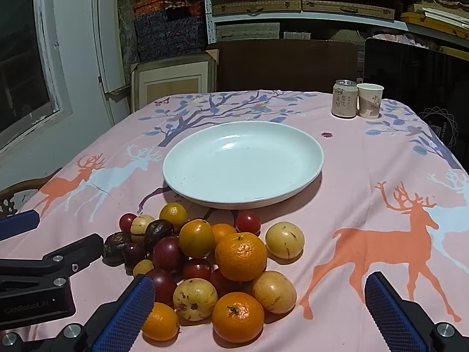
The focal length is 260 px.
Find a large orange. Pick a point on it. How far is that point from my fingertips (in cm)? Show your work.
Where the fingertips would meet: pixel (263, 274), depth ≈ 12.9 cm
Large orange: pixel (241, 256), depth ≈ 21.6 cm
Ahead = object depth - fingertip depth = 21.6 - 12.9 = 8.7 cm
Right of the fingertips ≈ -1.8 cm
Down from the fingertips ≈ 0.9 cm
Total distance = sqrt(ahead^2 + right^2 + down^2) = sqrt(8.7^2 + (-1.8)^2 + 0.9^2) = 8.9 cm
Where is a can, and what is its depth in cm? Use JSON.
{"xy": [344, 99], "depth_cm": 59.2}
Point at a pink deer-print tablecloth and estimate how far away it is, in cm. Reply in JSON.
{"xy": [337, 351], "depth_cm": 19.1}
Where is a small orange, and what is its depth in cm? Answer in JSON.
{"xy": [160, 322], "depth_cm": 19.5}
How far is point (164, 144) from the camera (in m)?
0.537
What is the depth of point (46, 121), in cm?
105.7
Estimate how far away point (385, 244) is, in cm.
29.0
